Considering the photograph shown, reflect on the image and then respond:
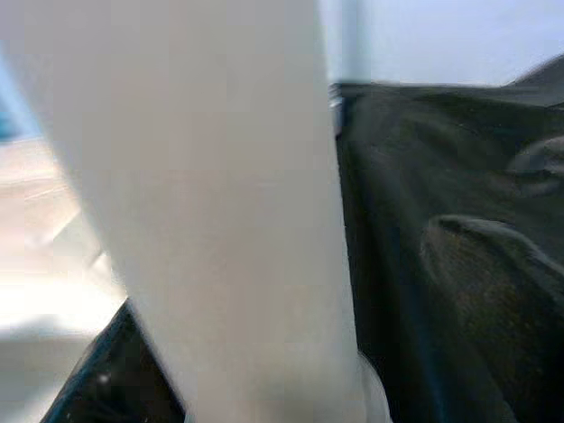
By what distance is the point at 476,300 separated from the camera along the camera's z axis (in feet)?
0.243

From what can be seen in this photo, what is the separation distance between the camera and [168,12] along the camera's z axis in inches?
1.46

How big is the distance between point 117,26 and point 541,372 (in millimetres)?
83

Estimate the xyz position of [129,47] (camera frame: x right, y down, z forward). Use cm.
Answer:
(-1.6, -1.7, 3.9)

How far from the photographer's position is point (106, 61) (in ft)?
0.248

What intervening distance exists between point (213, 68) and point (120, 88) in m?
0.048

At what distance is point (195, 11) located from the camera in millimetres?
38

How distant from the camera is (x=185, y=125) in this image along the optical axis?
0.039 meters

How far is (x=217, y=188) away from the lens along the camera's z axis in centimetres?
4.1

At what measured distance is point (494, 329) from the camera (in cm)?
6.9

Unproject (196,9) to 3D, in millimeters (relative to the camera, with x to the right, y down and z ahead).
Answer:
(-9, -21, 38)

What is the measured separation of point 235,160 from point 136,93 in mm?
13

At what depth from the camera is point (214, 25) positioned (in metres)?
0.039

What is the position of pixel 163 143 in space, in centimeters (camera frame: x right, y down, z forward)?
(-1.3, -0.7, 3.9)

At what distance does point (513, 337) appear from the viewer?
67 mm
